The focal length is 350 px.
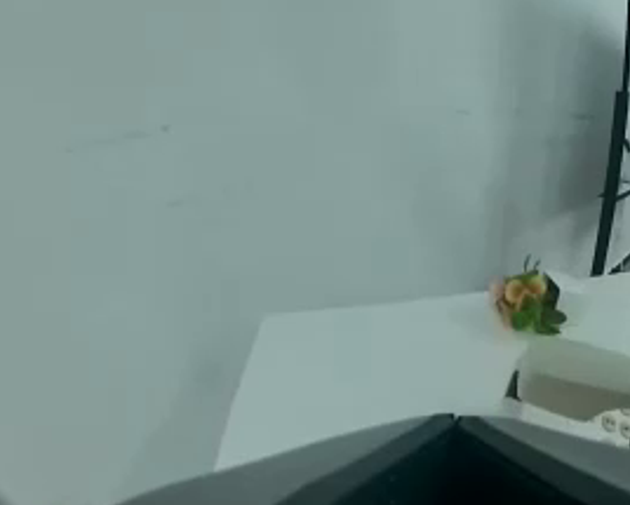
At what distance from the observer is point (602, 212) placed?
0.78 m

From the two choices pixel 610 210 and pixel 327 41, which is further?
pixel 610 210

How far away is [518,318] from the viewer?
1.441 ft

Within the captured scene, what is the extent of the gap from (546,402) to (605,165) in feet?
5.75

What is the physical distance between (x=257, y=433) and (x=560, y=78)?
1.34 metres

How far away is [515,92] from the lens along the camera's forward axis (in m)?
0.88

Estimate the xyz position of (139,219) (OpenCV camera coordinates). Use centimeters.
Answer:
(-28.2, -5.0, 58.8)

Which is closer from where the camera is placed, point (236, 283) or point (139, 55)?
point (139, 55)

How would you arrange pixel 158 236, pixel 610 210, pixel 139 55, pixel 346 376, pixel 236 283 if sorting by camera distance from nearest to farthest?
pixel 346 376 < pixel 139 55 < pixel 158 236 < pixel 236 283 < pixel 610 210

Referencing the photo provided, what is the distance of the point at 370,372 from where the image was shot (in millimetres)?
445

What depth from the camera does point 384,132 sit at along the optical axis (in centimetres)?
73.6

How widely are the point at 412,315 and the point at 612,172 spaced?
2.473 feet

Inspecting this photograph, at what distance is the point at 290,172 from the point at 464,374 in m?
0.47

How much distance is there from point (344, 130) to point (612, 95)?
4.786 ft

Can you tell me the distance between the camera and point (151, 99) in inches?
21.38

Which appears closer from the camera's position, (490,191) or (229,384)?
(229,384)

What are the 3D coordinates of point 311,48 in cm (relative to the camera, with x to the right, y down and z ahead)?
(-2.6, -37.1, 61.7)

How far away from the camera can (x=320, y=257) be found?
0.76m

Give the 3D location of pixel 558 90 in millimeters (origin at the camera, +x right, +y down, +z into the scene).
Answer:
(811, -590, 966)

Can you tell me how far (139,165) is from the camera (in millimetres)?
566

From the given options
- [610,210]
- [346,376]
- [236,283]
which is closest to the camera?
[346,376]

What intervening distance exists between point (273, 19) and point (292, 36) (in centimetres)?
4.4

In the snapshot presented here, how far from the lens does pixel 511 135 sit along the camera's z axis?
0.92 metres
